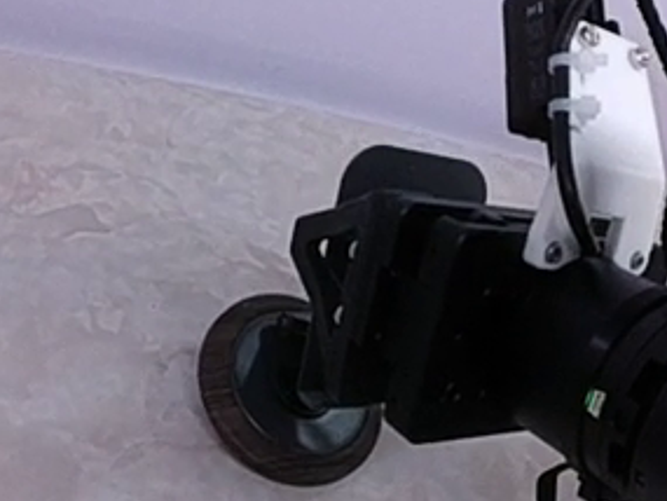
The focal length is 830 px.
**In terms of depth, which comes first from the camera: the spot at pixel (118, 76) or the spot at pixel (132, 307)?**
The spot at pixel (132, 307)

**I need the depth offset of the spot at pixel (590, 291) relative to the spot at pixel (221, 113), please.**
Approximately -382 millimetres

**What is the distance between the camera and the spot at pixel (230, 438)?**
Approximately 353 millimetres

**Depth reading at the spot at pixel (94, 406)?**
Approximately 351 millimetres

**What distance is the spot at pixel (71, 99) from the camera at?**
Approximately 545 millimetres

